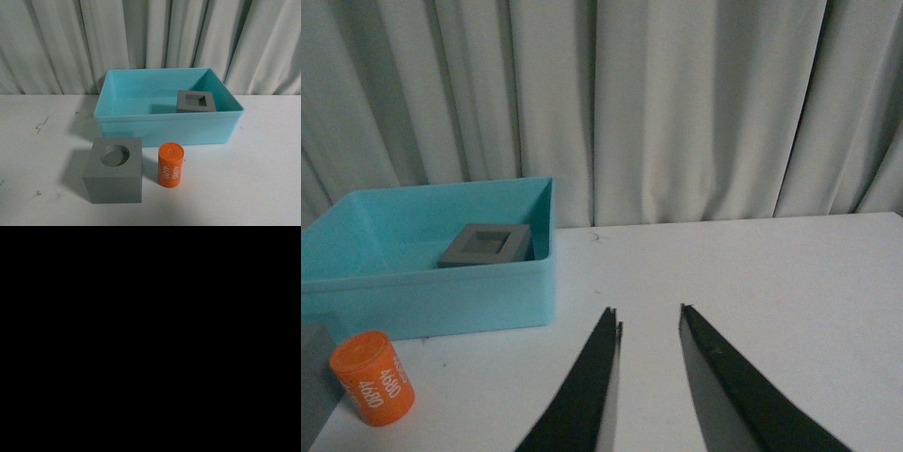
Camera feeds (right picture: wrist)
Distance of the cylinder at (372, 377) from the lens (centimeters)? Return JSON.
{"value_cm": 31.8}
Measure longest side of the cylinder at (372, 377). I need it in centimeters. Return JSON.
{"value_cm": 9.1}
